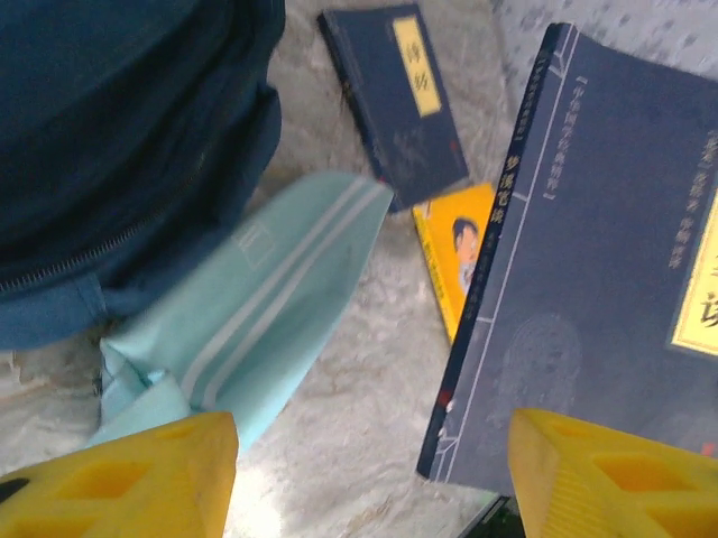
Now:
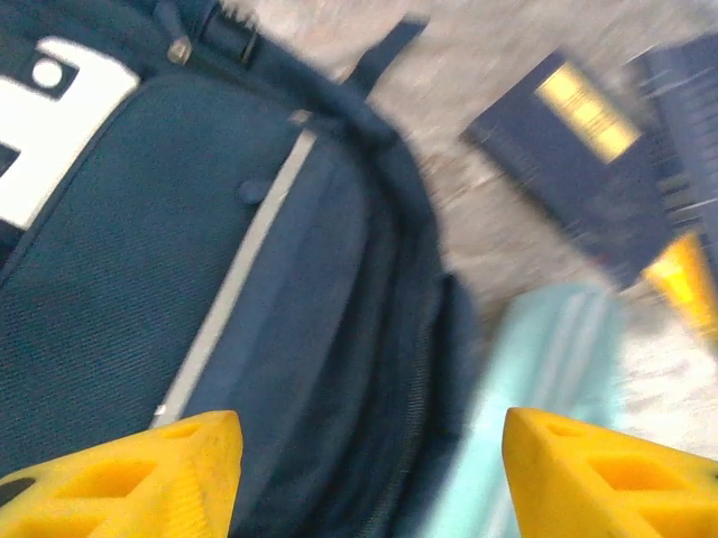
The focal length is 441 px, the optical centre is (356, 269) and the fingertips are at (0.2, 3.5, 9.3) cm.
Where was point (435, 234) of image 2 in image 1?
[275, 37]
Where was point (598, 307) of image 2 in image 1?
[372, 193]
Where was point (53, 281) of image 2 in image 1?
out of view
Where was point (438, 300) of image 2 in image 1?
[250, 103]
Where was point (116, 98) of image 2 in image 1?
out of view
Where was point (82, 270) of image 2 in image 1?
out of view
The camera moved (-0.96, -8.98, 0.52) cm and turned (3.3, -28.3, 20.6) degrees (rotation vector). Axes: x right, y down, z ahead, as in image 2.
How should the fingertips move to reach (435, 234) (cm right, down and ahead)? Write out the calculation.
Same point in image 1: (275, 37)
Lens distortion: small
Without the rotation = (275, 37) rotated by (-3.3, 28.3, -20.6) degrees = (421, 74)
Shift in y = 74 - 234 = -160 px
Pixels from centre = 74 - 269 = -195 px
Depth = (focal length * move down - pixels from centre * move ahead) / shift = (441 * (-8.98) - (-195) * 0.52) / (-160) = (-3960.18 - (-101.4)) / (-160) = -3858.78 / (-160) = 24.1 cm
Right of the camera = (x - centre x) * depth / focal length = (435 - 356) * 24.1 / 441 = 4.3 cm
Down from the camera = (y - centre y) * depth / focal length = (234 - 269) * 24.1 / 441 = -1.9 cm
From the fingertips = (right, down, depth) - fingertips = (4.3, -1.9, 24.1) - (0.2, 3.5, 9.3) = (4.1, -5.4, 14.8) cm
Between the fingers? no
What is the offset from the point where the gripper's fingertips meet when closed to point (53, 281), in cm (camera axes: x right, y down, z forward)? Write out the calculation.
Same point in image 1: out of view, so can't triangulate
Depth by eye: about 21.7 cm
Right of the camera: about -15.1 cm
Down from the camera: about 0.6 cm
From the fingertips = (right, down, depth) - fingertips = (-15.1, 0.6, 21.7) - (0.2, 3.5, 9.3) = (-15.3, -2.9, 12.4) cm
Between the fingers? no
